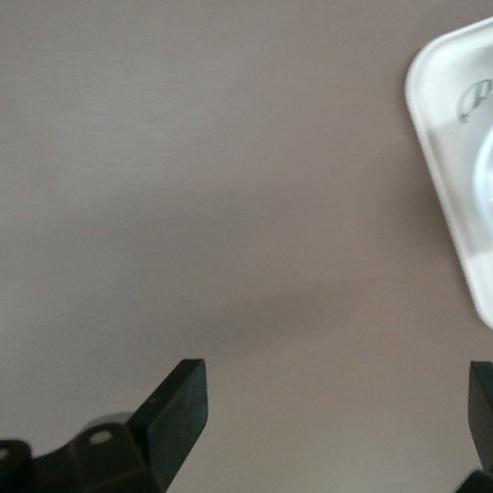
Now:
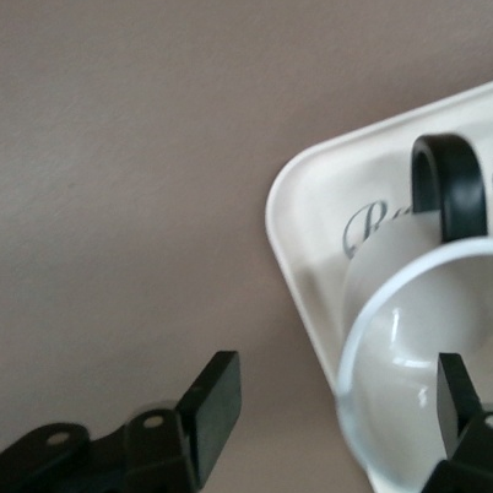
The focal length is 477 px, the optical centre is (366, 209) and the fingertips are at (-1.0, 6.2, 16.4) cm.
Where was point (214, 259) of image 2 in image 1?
[366, 121]
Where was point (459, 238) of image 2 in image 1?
out of view
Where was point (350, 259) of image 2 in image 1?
[463, 123]
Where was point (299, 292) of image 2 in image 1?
[429, 145]
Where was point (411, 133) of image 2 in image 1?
out of view
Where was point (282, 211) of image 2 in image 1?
[416, 86]
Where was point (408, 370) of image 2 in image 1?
out of view
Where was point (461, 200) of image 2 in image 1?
out of view
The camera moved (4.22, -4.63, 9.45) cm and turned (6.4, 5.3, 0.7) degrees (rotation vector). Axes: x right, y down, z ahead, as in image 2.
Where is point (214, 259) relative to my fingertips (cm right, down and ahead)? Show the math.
In image 1: (366, 121)
Lens distortion: small
Corrected for the turn = (366, 121) rotated by (-6.4, -5.3, -0.7) degrees = (321, 175)
Disparity in x = 321 - 214 = 107 px
Pixels from centre = 321 - 366 = -45 px
Depth = (focal length × move right - pixels from centre × move ahead) / disparity = (477 × 4.22 - (-45) × 9.45) / 107 = (2012.94 - (-425.25)) / 107 = 2438.19 / 107 = 22.8 cm
Right of the camera = (x - centre x) × depth / focal length = (214 - 366) × 22.8 / 477 = -7.3 cm
Down from the camera = (y - centre y) × depth / focal length = (259 - 209) × 22.8 / 477 = 2.4 cm
From the fingertips = (right, down, depth) - fingertips = (-7.3, 2.4, 22.8) - (-1.0, 6.2, 16.4) = (-6.3, -3.8, 6.4) cm
Between the fingers? no
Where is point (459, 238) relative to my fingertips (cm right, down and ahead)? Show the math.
In image 1: out of view, so can't triangulate
Depth ≈ 15.5 cm
Right of the camera = (x - centre x) × depth / focal length = (459 - 366) × 15.5 / 477 = 3.0 cm
Down from the camera = (y - centre y) × depth / focal length = (238 - 209) × 15.5 / 477 = 0.9 cm
From the fingertips = (right, down, depth) - fingertips = (3.0, 0.9, 15.5) - (-1.0, 6.2, 16.4) = (4.0, -5.3, -0.9) cm
Between the fingers? no
